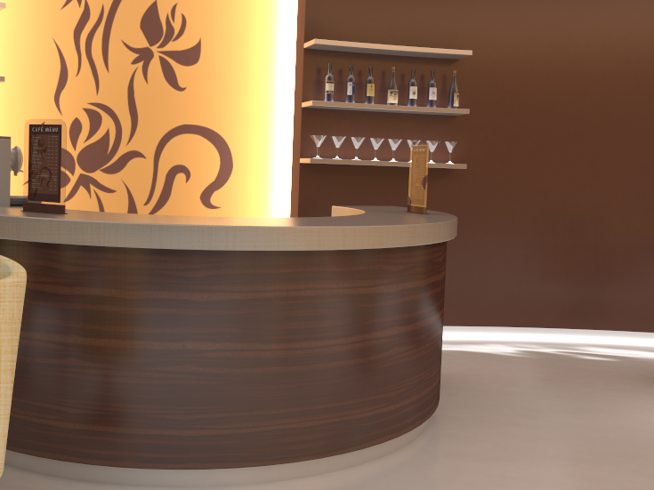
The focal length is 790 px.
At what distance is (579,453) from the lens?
3.94 meters

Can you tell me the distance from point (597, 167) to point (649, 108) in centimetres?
62

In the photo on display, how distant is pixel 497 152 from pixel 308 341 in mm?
3538

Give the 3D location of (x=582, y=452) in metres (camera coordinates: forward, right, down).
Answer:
(3.95, 1.25, 1.01)

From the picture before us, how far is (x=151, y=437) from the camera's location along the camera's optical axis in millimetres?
3228

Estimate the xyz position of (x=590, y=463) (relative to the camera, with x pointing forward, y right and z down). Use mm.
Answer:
(3799, 1236, 1027)

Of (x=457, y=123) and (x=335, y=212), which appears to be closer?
(x=335, y=212)

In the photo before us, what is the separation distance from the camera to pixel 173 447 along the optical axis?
3237mm

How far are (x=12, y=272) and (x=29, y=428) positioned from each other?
1.14 m

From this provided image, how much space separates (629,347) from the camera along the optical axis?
6.43 meters

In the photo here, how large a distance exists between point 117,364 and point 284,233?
860mm

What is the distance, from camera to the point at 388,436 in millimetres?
3713

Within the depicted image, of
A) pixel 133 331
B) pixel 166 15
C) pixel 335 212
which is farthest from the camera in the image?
pixel 166 15

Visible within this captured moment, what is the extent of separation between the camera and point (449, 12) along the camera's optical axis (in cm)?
619

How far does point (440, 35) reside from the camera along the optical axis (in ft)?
20.3

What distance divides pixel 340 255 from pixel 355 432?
0.81 m

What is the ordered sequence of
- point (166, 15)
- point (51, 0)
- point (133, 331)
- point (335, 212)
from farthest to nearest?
point (166, 15) > point (51, 0) > point (335, 212) > point (133, 331)

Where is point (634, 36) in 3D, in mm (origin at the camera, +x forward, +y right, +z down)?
(6333, 2459, -1673)

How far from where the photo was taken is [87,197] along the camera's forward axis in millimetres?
6024

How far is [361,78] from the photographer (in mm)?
6082

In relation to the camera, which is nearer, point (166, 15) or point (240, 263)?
point (240, 263)

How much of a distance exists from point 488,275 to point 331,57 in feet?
7.09

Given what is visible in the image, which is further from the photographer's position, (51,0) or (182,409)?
(51,0)
